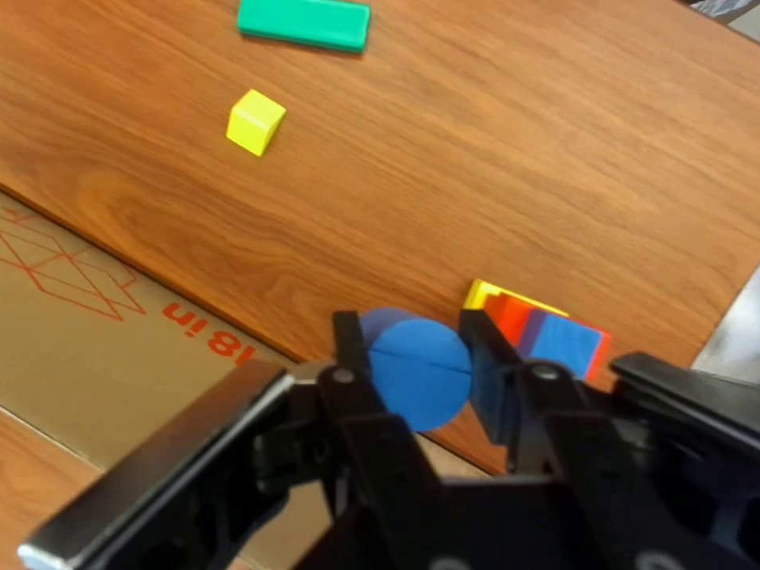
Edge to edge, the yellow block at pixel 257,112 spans 3.3 centimetres.
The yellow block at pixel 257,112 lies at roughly 40.8 centimetres from the camera.
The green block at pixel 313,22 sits 39.9 centimetres from the camera.
